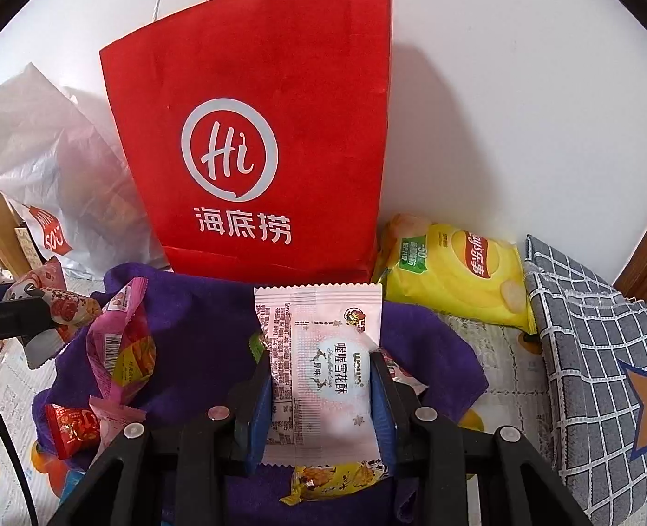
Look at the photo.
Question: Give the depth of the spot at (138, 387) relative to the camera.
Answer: 18.6cm

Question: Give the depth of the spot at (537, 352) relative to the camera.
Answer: 22.5cm

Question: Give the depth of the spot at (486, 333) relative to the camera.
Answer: 24.8cm

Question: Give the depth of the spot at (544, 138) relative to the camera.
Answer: 22.0cm

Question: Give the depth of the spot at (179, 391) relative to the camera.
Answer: 20.4cm

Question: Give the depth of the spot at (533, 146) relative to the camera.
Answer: 23.1cm

